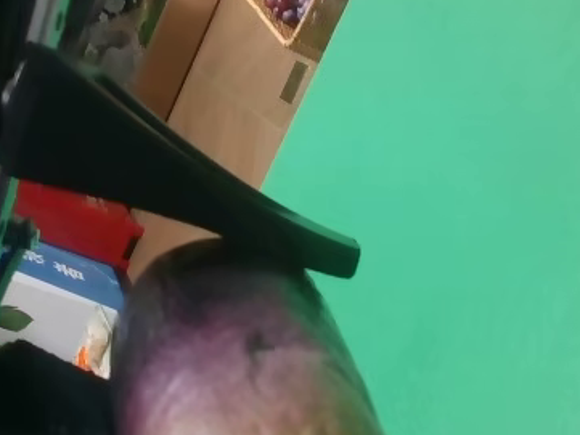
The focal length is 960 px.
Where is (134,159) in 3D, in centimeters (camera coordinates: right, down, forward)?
(-3.1, -1.2, 19.4)

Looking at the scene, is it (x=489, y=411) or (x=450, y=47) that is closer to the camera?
(x=489, y=411)

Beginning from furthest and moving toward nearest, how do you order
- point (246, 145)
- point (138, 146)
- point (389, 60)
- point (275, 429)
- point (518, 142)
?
point (246, 145), point (389, 60), point (518, 142), point (138, 146), point (275, 429)

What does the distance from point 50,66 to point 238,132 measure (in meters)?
2.45

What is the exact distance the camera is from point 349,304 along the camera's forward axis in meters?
0.57

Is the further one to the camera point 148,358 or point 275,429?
point 148,358

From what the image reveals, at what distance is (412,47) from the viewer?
0.62 m

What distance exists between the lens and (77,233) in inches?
118.30

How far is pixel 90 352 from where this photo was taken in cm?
159.6

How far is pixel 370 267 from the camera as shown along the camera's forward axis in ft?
1.86

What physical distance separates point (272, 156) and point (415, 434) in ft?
6.26

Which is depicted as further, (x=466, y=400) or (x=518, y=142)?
(x=518, y=142)

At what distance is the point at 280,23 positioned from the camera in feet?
4.22

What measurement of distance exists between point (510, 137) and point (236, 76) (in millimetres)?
2343

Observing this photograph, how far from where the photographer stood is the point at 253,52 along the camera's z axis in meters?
2.76

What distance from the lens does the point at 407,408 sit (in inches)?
19.12

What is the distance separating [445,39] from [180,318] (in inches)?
18.20

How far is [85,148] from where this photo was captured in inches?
7.47

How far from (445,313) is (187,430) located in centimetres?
37.0

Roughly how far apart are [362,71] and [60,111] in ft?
1.65

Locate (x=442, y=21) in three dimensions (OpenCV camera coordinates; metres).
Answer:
(0.092, -0.119, 0.604)

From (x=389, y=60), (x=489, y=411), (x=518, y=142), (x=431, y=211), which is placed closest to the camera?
(x=489, y=411)

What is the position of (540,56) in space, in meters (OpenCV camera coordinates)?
(0.126, -0.081, 0.505)
